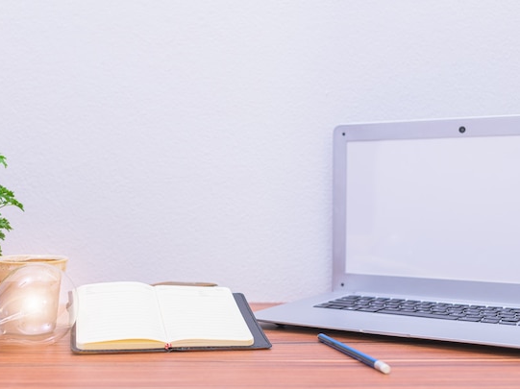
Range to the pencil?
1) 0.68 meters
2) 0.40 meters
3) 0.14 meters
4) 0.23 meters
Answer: 1)
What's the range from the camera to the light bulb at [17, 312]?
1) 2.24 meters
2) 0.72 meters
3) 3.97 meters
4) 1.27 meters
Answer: 2)
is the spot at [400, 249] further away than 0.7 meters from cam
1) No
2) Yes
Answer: 2)
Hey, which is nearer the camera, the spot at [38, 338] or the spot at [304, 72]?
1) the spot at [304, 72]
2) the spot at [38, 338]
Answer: 2)
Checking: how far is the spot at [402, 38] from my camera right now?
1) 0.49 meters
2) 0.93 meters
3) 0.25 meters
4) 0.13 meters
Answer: 2)
